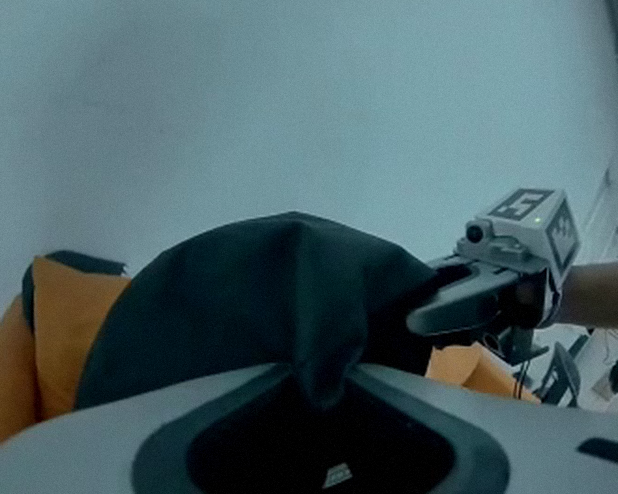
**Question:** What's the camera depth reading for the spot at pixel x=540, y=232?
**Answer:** about 20.9 cm

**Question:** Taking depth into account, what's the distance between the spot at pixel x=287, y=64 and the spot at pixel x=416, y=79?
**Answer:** about 36.1 cm

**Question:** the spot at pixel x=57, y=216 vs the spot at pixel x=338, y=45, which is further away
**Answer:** the spot at pixel x=338, y=45

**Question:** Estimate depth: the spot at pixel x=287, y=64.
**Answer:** about 47.8 cm

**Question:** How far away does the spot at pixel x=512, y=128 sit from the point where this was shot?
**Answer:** about 89.9 cm

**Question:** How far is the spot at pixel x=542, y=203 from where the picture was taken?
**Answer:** about 22.5 cm

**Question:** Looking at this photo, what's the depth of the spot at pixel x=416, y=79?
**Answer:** about 62.7 cm

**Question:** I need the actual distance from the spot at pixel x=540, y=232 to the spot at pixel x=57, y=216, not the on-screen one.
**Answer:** about 69.1 cm

